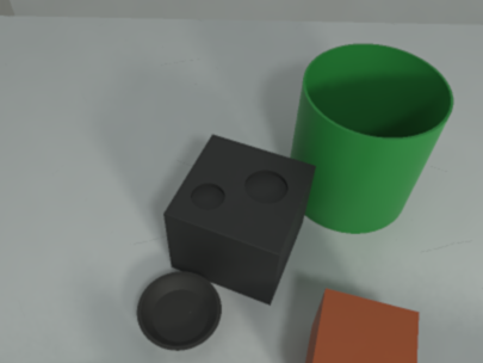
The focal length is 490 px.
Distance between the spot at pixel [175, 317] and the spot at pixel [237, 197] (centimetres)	8.5
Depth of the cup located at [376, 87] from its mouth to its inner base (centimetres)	9.1
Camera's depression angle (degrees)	50
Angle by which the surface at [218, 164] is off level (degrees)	0
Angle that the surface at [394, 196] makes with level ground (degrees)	89
